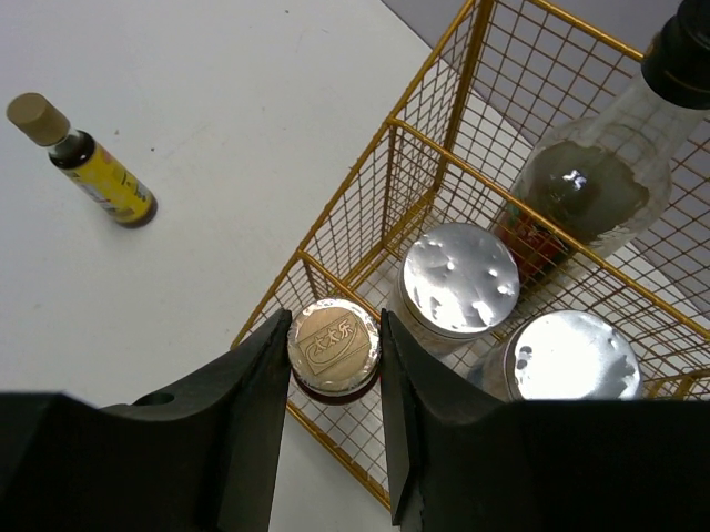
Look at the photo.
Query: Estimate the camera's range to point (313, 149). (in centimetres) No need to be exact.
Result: 46 cm
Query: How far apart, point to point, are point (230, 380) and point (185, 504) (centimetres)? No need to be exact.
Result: 3 cm
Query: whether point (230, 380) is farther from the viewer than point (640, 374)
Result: No
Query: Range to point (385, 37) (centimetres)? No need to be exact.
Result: 51 cm
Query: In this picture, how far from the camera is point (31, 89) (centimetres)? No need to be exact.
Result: 51 cm
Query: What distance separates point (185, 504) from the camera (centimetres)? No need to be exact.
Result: 6 cm
